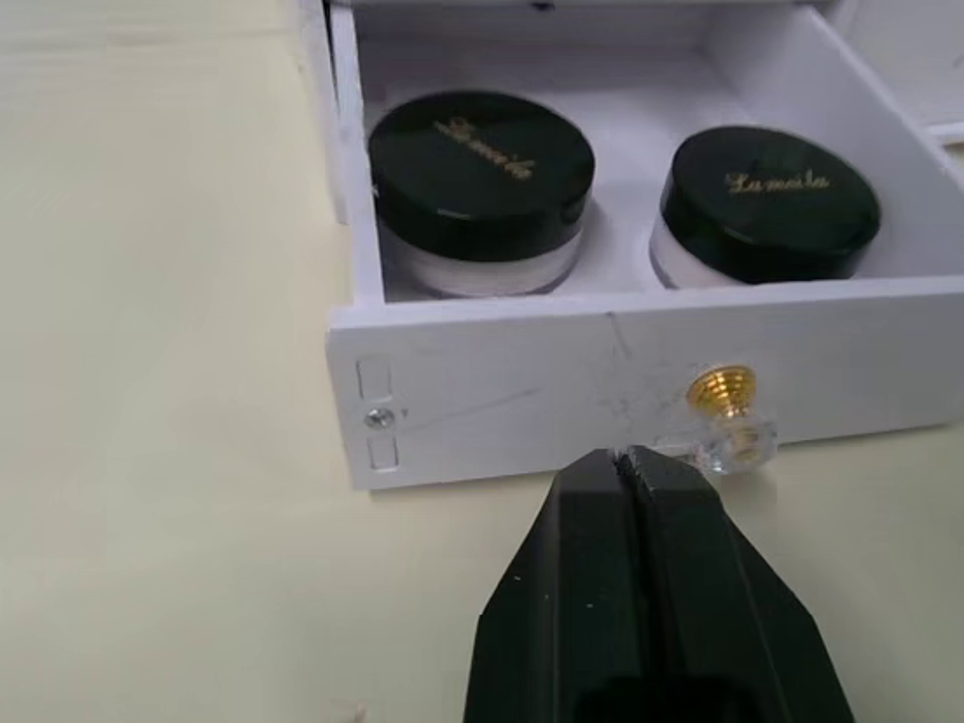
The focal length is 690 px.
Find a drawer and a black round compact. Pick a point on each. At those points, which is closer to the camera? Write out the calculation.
Drawer: at (509, 385), depth ≈ 13.1 cm
Black round compact: at (760, 205), depth ≈ 16.8 cm
Comparison: 13.1 < 16.8
Answer: drawer
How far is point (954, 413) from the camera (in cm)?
17.4
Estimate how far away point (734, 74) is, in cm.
24.9
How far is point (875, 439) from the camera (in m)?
0.180
